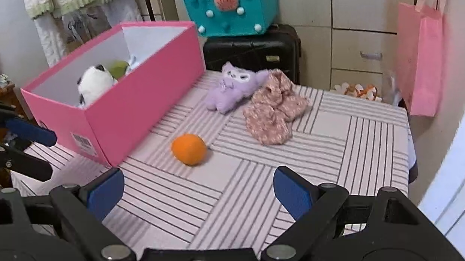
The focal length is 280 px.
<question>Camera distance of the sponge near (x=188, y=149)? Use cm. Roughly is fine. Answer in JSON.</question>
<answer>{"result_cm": 35}</answer>
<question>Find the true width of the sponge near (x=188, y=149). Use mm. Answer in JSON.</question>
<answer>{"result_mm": 42}</answer>
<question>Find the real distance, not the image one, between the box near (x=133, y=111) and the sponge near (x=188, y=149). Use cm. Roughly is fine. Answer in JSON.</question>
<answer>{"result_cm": 11}</answer>
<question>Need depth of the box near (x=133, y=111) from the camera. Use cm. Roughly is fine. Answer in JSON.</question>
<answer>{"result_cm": 40}</answer>
